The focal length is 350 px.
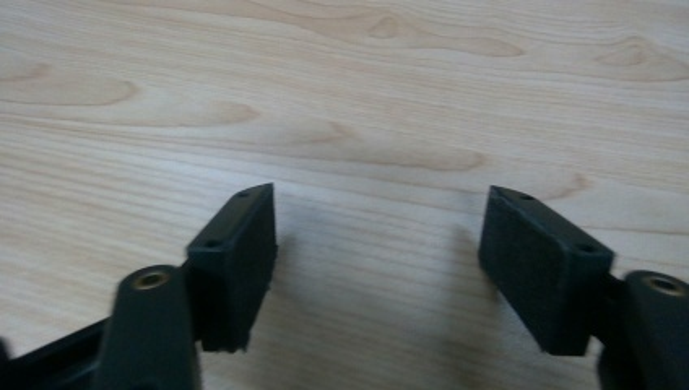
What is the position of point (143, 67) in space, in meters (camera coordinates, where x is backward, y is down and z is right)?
(-0.143, -0.052, -0.081)

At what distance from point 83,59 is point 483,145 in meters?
0.163

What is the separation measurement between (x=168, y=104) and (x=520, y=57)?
0.465ft

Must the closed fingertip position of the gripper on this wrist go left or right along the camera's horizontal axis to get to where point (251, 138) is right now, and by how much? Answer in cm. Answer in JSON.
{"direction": "left", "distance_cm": 4.2}

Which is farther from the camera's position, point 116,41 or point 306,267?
point 116,41

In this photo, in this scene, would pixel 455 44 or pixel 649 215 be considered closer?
pixel 649 215

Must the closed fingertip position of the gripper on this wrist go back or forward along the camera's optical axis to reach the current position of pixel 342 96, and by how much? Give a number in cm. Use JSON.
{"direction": "forward", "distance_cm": 2.3}

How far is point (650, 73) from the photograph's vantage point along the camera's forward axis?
14.0cm

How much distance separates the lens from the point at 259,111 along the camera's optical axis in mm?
132

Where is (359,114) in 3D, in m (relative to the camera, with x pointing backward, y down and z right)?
(-0.131, -0.030, 0.006)

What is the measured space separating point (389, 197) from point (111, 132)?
103 millimetres

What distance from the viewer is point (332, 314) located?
9.9 cm

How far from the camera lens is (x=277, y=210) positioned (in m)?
0.113

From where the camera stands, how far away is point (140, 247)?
10.7 centimetres

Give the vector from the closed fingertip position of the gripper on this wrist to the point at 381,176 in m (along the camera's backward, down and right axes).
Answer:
(-0.007, -0.013, 0.004)

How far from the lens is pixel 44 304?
10.0 cm

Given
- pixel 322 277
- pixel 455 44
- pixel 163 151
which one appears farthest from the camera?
pixel 455 44

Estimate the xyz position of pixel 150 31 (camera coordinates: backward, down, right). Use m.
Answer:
(-0.153, -0.071, -0.084)

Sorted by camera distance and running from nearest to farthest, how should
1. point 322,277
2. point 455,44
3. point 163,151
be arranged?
point 322,277, point 163,151, point 455,44

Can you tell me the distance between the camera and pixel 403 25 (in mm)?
154

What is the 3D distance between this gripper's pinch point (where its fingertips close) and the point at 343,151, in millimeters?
26

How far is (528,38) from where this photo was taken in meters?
0.150

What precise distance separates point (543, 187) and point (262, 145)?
9.7 cm

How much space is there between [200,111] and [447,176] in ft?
0.305

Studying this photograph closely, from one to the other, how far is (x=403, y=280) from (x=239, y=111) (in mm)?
85

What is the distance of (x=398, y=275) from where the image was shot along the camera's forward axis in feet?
0.341
